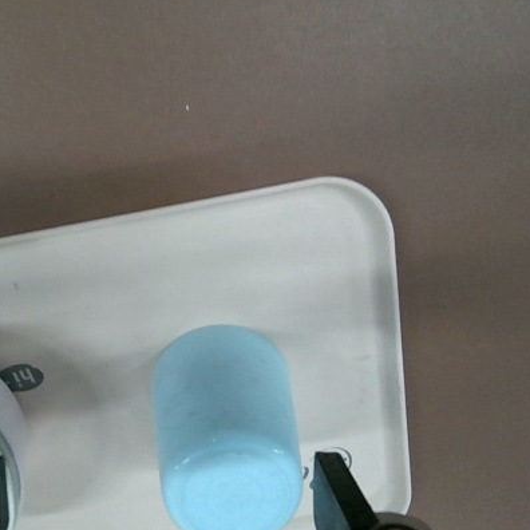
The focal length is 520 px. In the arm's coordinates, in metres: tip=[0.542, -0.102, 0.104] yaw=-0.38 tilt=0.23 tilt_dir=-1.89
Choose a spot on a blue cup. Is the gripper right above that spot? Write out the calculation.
Blue cup: pixel (225, 435)
Going straight down, the gripper lands at: (171, 322)
Offset right in the picture ≈ 0.022 m
Offset up in the picture ≈ -0.015 m
Picture right, in the arm's axes = (cos(yaw), sin(yaw)) = (cos(-0.38), sin(-0.38)) = (0.929, -0.371)
Picture up, in the arm's axes = (-sin(yaw), cos(yaw)) = (0.371, 0.929)
Move = offset right × picture right + offset up × picture up = 0.022 × (0.929, -0.371) + (-0.015) × (0.371, 0.929) = (0.015, -0.022) m
Goal = tip + move = (0.542, -0.102) + (0.015, -0.022) = (0.557, -0.124) m
Distance to move = √(0.015² + (-0.022)²) = 0.027 m
Lined up (within 0.02 m)? 0.027 ≥ 0.02, so no
